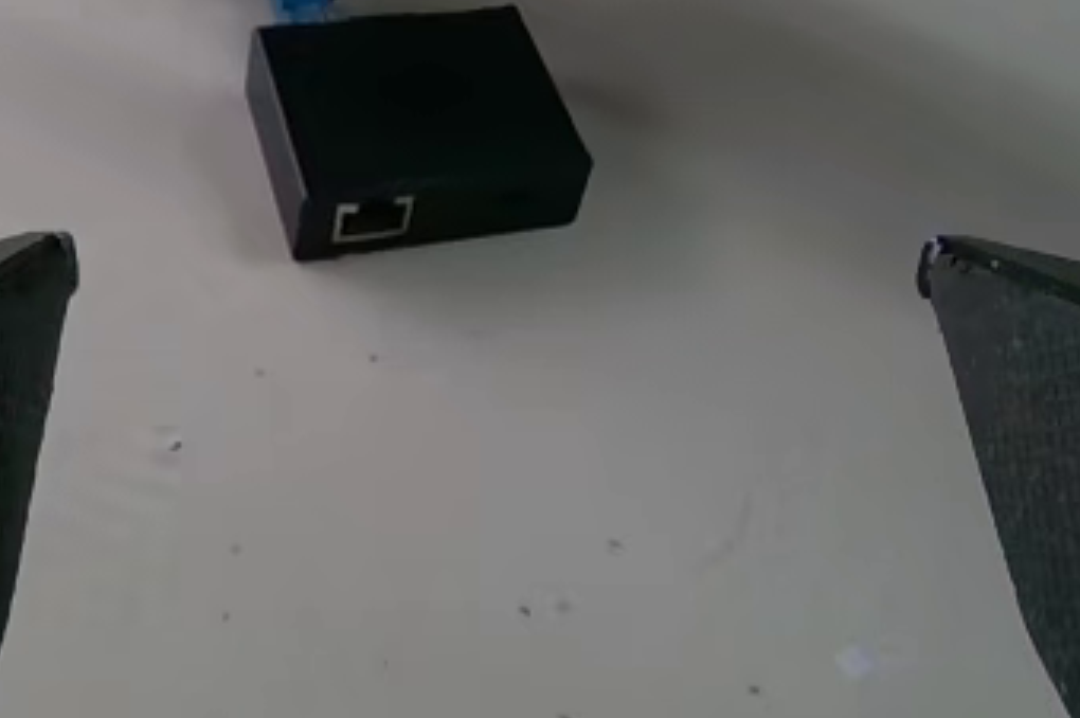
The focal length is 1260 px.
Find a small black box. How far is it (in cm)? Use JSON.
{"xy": [417, 125], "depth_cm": 21.8}
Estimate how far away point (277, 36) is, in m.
0.22
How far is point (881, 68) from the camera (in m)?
0.27
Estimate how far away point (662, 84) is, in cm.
25.2
